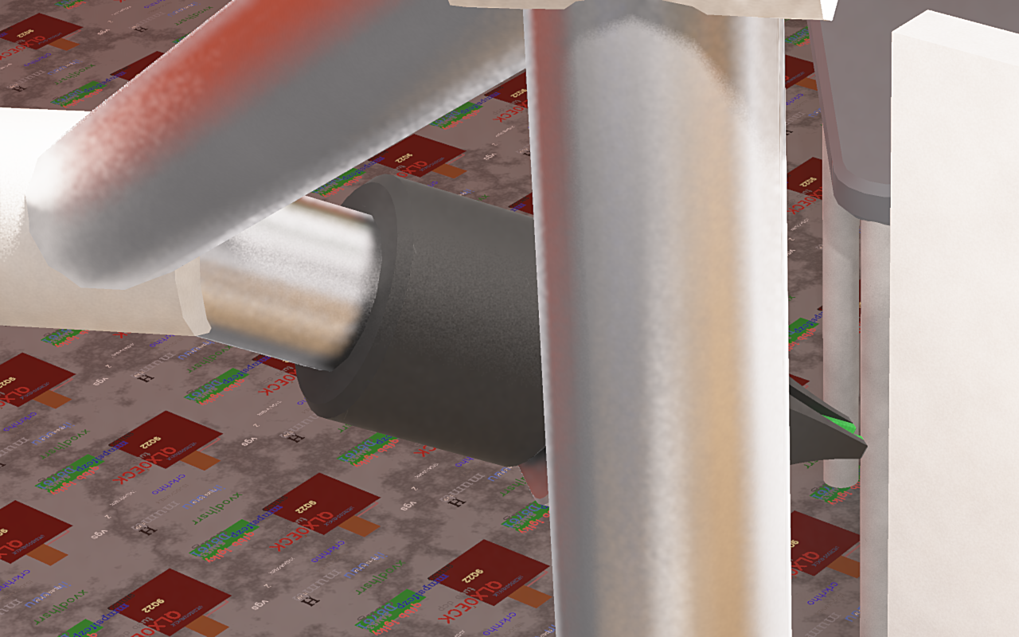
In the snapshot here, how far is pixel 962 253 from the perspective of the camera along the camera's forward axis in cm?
109.7

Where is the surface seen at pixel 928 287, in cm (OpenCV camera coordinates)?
(13.4, -1.0, 111.2)

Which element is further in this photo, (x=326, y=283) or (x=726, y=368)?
(x=326, y=283)

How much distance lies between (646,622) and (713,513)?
0.079 feet

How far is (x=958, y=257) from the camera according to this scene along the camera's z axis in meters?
1.099

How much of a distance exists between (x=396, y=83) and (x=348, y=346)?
0.825 feet

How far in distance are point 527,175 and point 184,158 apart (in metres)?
2.562

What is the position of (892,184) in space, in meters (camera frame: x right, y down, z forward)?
(0.121, -0.042, 1.104)

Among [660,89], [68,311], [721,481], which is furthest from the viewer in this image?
[68,311]

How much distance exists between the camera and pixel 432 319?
86.4 cm

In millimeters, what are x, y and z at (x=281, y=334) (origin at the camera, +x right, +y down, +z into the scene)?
(-57, 4, 867)

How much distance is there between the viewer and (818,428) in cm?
93.4

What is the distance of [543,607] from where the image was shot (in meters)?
2.640

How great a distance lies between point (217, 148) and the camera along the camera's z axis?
706mm

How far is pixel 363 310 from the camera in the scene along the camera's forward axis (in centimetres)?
86.9

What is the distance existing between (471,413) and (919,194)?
0.267 meters

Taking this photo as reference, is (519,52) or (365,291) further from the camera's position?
(365,291)

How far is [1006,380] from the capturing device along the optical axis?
43.56 inches

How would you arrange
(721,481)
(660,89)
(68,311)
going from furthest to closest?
(68,311) → (721,481) → (660,89)

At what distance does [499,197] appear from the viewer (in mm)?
3246

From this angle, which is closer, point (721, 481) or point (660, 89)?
point (660, 89)

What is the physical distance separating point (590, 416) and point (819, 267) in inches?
99.58

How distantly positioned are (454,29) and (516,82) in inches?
113.29
